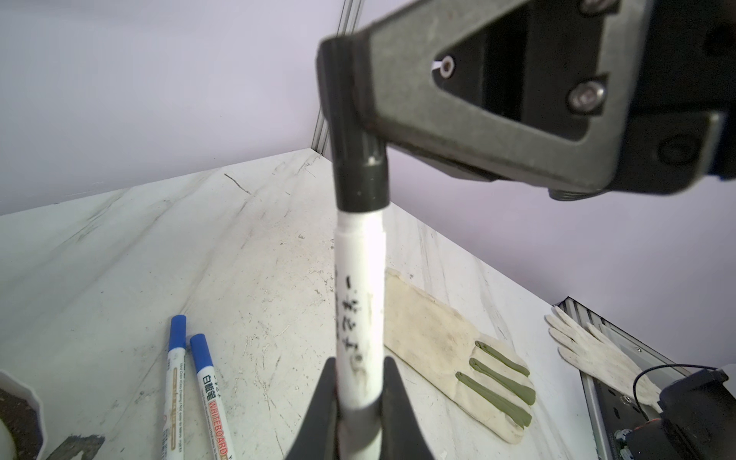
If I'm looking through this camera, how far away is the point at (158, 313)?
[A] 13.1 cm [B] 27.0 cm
B

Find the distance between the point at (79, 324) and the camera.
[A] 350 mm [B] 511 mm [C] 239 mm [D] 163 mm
C

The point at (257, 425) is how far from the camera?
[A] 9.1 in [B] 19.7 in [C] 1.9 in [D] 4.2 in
A

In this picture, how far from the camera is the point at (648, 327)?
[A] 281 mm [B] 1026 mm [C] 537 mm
C

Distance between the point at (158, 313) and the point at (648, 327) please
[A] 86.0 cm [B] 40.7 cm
A

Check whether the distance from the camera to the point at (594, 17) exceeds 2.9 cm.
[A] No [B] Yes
B

